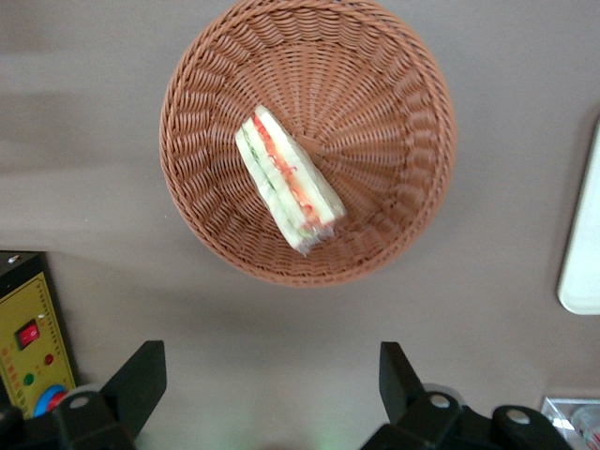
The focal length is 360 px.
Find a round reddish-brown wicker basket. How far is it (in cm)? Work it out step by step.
Pixel: (394, 103)
Opposite edges: (159, 142), (454, 142)
Apparent span = 454 - 159 = 295 px
Physical span ≈ 28.8 cm
Distance from the camera = focal length × physical span / apparent span = 360 × 28.8 / 295 = 35.1 cm
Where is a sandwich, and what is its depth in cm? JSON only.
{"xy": [287, 179], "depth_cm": 33.1}
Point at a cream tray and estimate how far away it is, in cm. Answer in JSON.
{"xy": [583, 244], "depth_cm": 43.8}
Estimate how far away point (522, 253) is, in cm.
44.7
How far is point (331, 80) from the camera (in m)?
0.371
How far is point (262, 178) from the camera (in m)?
0.344
